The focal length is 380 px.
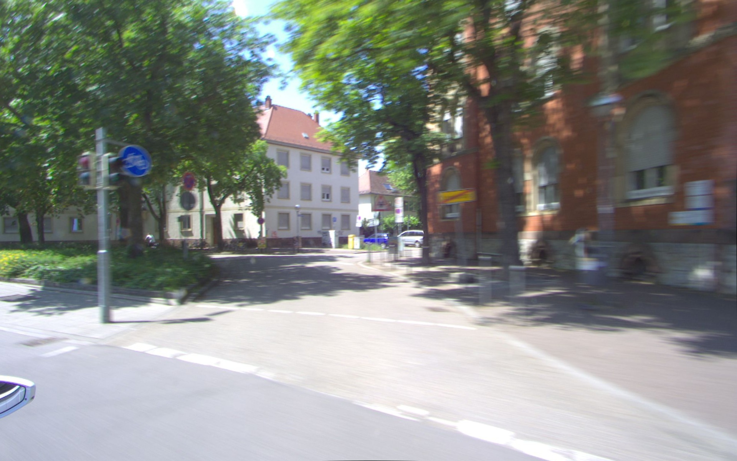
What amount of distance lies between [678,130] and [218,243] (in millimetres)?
33370

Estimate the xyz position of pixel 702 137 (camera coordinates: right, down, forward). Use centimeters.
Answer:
(723, -208, 817)

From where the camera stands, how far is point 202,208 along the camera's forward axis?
39.8m

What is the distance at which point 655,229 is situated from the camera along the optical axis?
30.8 ft

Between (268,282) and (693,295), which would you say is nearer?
(693,295)

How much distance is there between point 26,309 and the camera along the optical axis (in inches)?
332

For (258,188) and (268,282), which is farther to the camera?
(258,188)

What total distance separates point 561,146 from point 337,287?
9.17m

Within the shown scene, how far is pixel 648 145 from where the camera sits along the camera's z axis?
389 inches

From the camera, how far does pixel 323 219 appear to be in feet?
137

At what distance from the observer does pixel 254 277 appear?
13926mm

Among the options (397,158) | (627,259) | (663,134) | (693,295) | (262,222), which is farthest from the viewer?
(262,222)

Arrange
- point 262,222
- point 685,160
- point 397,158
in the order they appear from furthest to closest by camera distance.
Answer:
point 262,222
point 397,158
point 685,160

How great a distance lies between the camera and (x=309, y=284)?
11564 mm

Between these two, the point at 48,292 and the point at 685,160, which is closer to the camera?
the point at 685,160

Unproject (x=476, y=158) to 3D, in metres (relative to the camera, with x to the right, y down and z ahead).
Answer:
(5.23, -3.69, 18.33)

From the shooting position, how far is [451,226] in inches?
793

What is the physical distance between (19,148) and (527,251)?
1719 centimetres

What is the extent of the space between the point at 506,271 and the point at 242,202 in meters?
32.3

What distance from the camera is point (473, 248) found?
18.4m

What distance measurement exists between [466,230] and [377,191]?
35.2 m

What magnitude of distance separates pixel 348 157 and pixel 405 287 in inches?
420

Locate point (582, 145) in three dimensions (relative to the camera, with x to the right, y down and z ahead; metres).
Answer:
(7.01, -2.90, 12.37)
